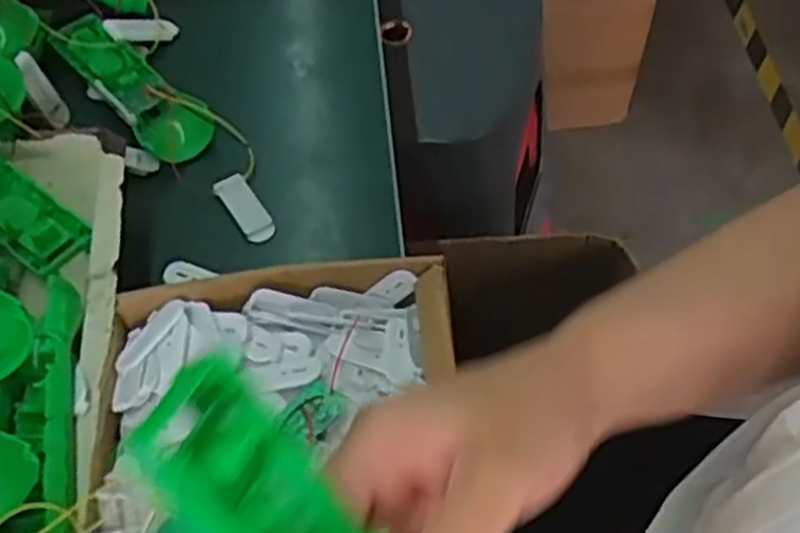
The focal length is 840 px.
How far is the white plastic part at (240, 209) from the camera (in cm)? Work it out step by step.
Edges: (224, 178), (267, 242)
Physical size ≈ 5.3 cm
Size in pixels = √((267 − 224)² + (242 − 178)²) = 77 px
Depth = focal length × physical size ÷ size in pixels = 840 × 5.3 ÷ 77 = 57.8 cm
